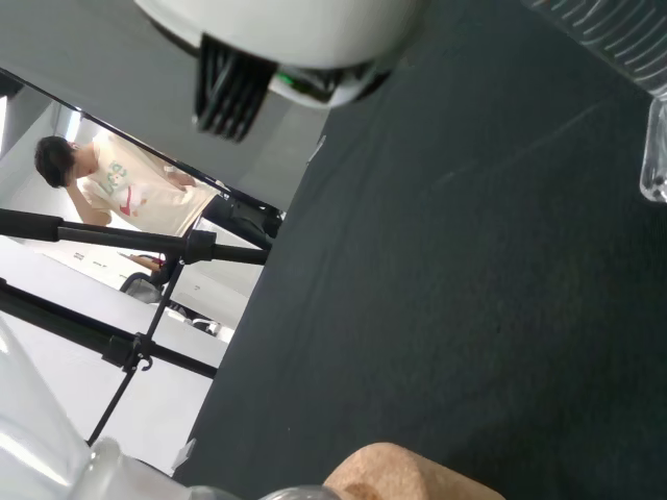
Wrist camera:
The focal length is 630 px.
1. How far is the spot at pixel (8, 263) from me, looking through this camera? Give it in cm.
228.9 centimetres.
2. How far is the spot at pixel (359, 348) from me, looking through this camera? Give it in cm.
29.2 centimetres.
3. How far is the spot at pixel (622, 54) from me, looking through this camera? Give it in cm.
12.9 centimetres.
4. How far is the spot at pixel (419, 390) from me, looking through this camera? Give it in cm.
21.9 centimetres.
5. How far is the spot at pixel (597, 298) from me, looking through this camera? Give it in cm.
15.9 centimetres.
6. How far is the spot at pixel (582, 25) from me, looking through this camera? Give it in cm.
12.7 centimetres.
